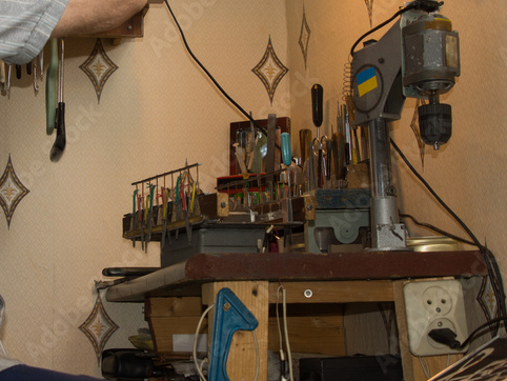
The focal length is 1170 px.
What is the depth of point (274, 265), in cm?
191.4
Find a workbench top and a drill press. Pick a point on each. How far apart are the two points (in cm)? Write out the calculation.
Workbench top: at (298, 269), depth ≈ 192.1 cm
Drill press: at (386, 93), depth ≈ 210.3 cm
Difference in the image plane ≈ 35.3 cm
Depth difference = 210.3 - 192.1 = 18.2 cm
Distance = √(difference in the image plane² + depth difference²) = √(35.3² + 18.2²) = 39.7 cm
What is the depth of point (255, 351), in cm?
189.9
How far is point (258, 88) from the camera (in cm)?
315.2
